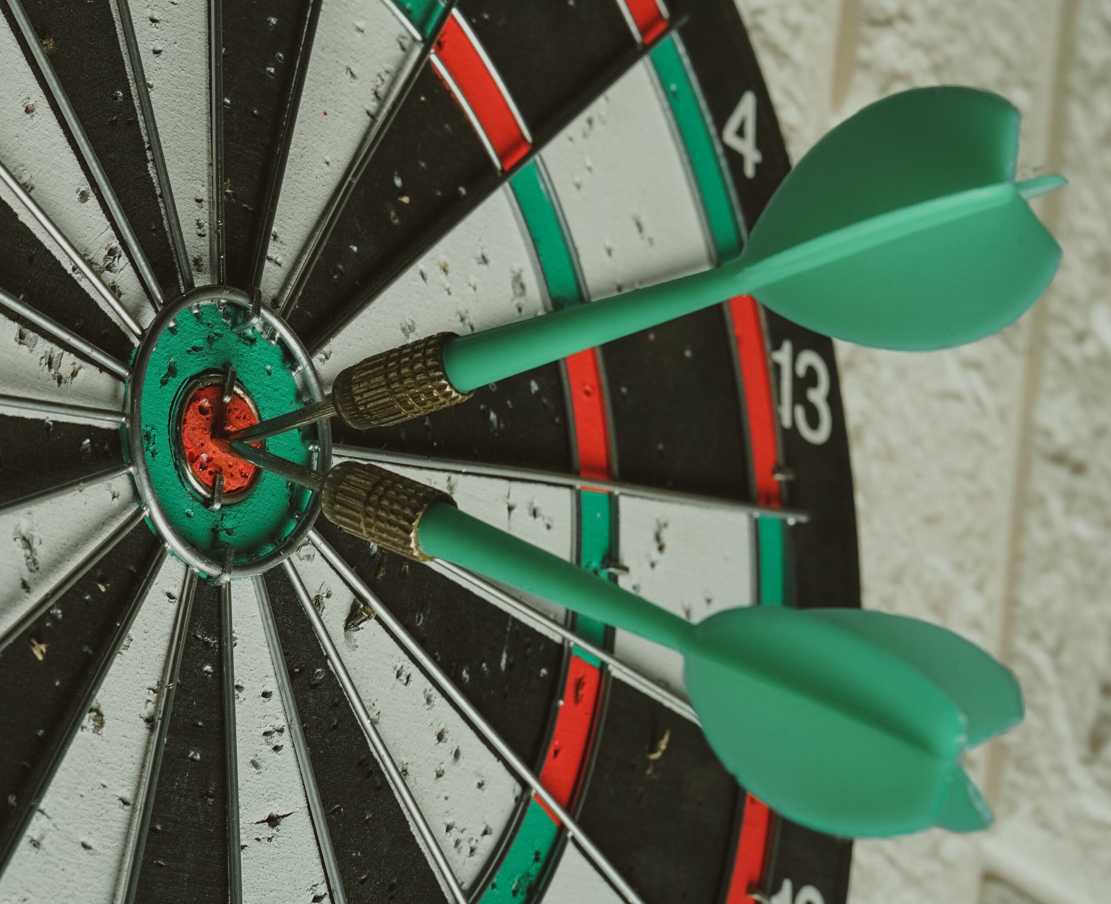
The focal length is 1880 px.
how far apart the dart shaft @ (581, 328) and the green dart shaft @ (701, 288)
Answer in cm.
1.3 centimetres
camera to the green dart shaft @ (701, 288) distance pls
Answer in cm.
19.9 centimetres
What is the distance between the camera and the green scoring ring @ (271, 394)? Answer in cm.
23.8 centimetres
